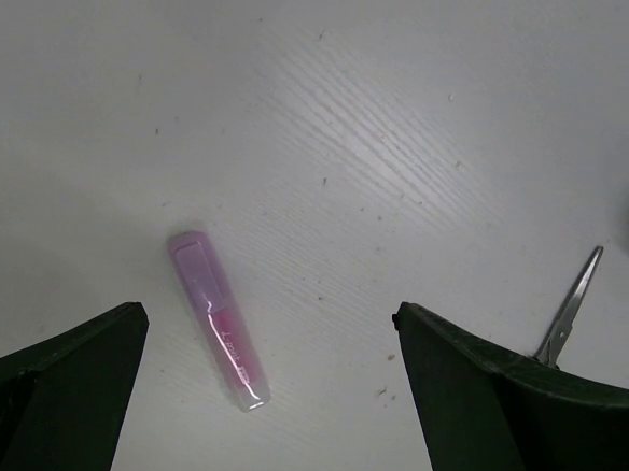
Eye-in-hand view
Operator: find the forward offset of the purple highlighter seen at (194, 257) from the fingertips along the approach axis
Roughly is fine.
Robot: approximately 7 cm
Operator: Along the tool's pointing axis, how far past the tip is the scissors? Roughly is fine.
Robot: approximately 7 cm
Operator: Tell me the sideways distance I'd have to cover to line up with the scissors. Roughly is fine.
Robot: right: 21 cm
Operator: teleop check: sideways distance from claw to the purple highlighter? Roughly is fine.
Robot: left: 5 cm
